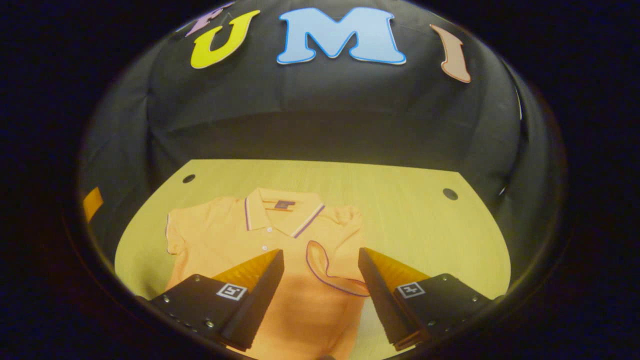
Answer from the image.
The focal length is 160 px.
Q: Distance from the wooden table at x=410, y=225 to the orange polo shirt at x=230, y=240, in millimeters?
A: About 363 millimeters.
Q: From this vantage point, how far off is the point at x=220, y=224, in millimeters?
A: About 276 millimeters.
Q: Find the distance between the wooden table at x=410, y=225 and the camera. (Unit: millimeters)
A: About 286 millimeters.
